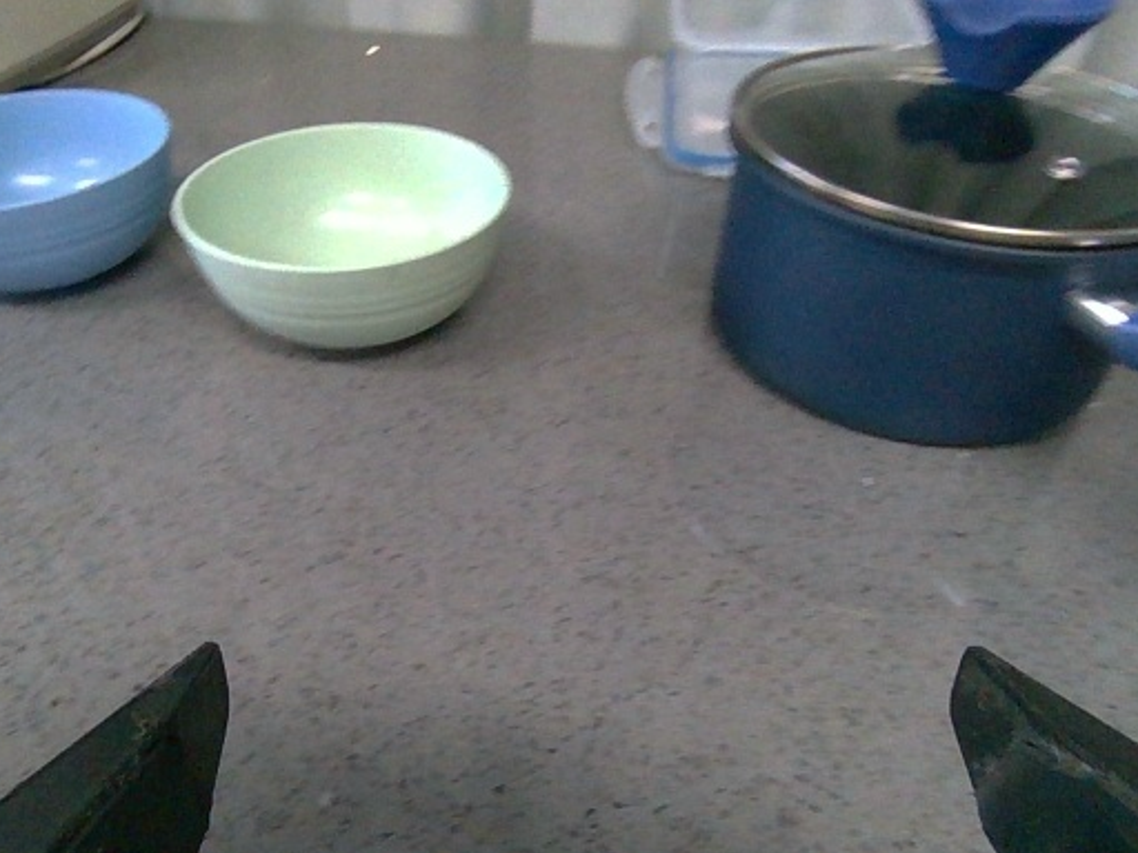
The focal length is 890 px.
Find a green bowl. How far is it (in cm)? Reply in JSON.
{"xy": [345, 229], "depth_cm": 40.8}
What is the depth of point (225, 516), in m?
0.293
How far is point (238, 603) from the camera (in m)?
0.265
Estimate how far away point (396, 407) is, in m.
0.336
